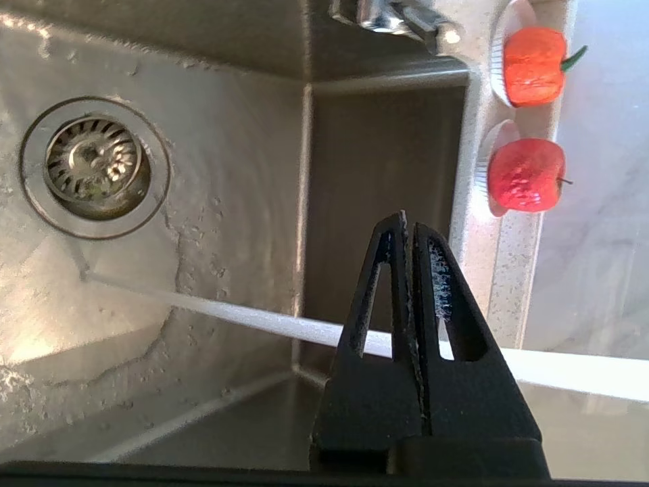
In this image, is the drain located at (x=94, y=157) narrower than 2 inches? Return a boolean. false
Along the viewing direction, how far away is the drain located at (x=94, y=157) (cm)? 38.4 centimetres
